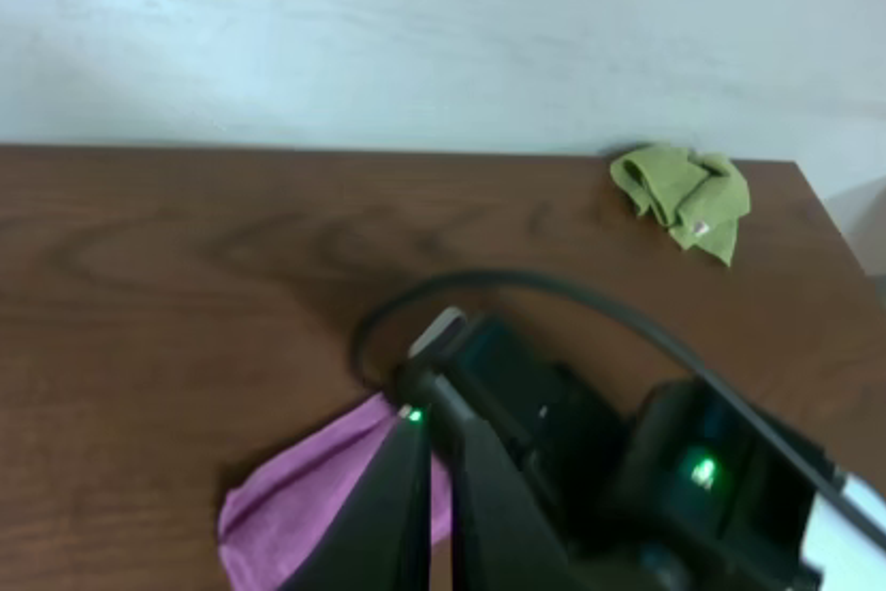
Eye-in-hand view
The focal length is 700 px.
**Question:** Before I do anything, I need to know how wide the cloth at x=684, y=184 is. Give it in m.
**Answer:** 0.102 meters

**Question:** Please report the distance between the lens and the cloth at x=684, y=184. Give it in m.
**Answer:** 0.815 meters

